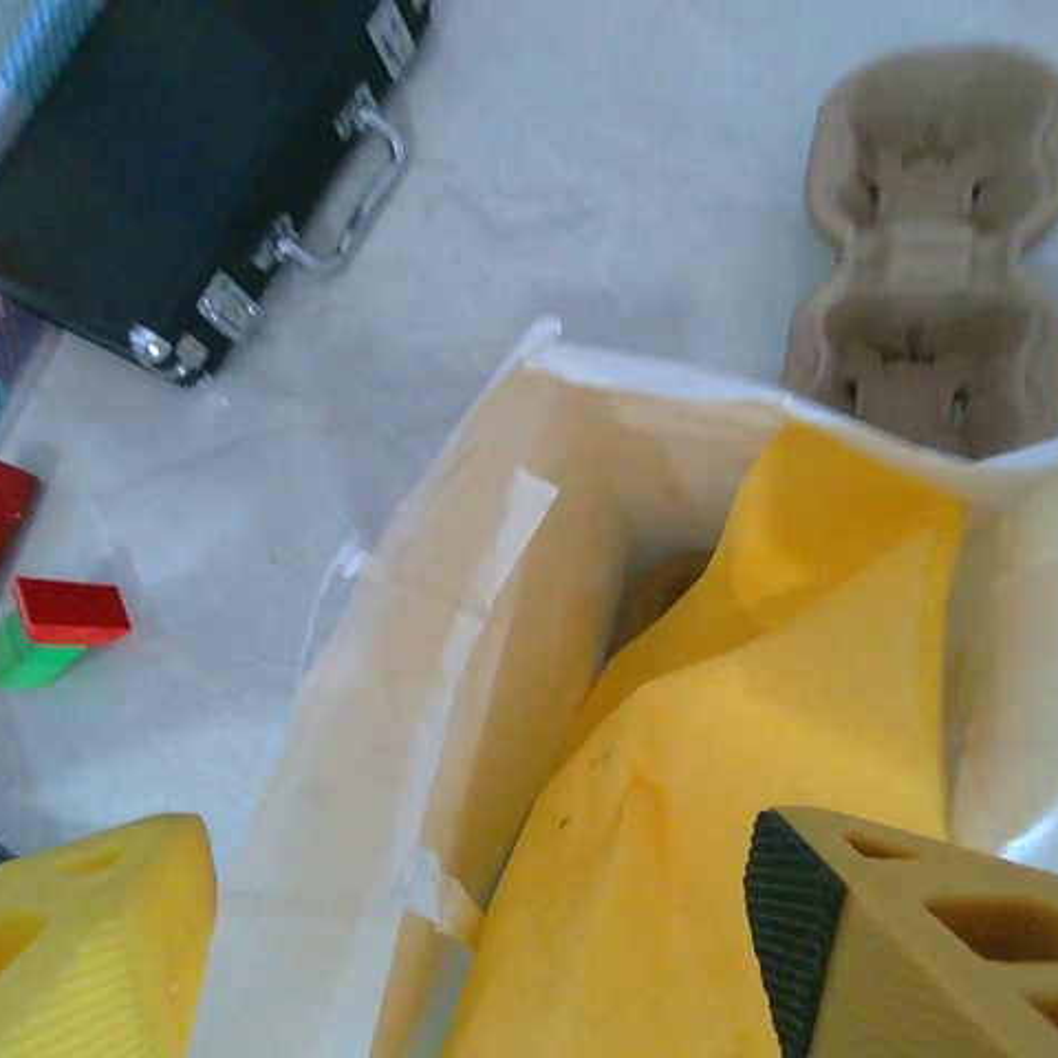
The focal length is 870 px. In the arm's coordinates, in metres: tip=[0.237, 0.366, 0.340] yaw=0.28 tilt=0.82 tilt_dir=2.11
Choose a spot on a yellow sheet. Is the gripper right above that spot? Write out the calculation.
Yellow sheet: pixel (743, 750)
Spot straight below the gripper: (621, 837)
Offset right in the image: about 0.030 m
Offset up in the image: about 0.018 m
Image right, in the arm's axes = (cos(yaw), sin(yaw)) = (cos(0.28), sin(0.28)) = (0.961, 0.276)
Image up, in the arm's axes = (-sin(yaw), cos(yaw)) = (-0.276, 0.961)
Move = offset right * image right + offset up * image up = 0.030 * (0.961, 0.276) + 0.018 * (-0.276, 0.961) = (0.024, 0.026) m
Target = tip + move = (0.237, 0.366) + (0.024, 0.026) = (0.261, 0.392) m
Length of the move = sqrt(0.024^2 + 0.026^2) = 0.035 m
Lined up (within 0.02 m)? 0.035 >= 0.02, so no
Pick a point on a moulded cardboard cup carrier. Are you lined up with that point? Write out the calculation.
Moulded cardboard cup carrier: pixel (935, 221)
Spot straight below the gripper: (621, 837)
Offset right in the image: about 0.137 m
Offset up in the image: about 0.251 m
Image right, in the arm's axes = (cos(yaw), sin(yaw)) = (cos(0.28), sin(0.28)) = (0.961, 0.276)
Image up, in the arm's axes = (-sin(yaw), cos(yaw)) = (-0.276, 0.961)
Move = offset right * image right + offset up * image up = 0.137 * (0.961, 0.276) + 0.251 * (-0.276, 0.961) = (0.062, 0.279) m
Target = tip + move = (0.237, 0.366) + (0.062, 0.279) = (0.299, 0.645) m
Length of the move = sqrt(0.062^2 + 0.279^2) = 0.286 m
Lined up (within 0.02 m)? 0.286 >= 0.02, so no
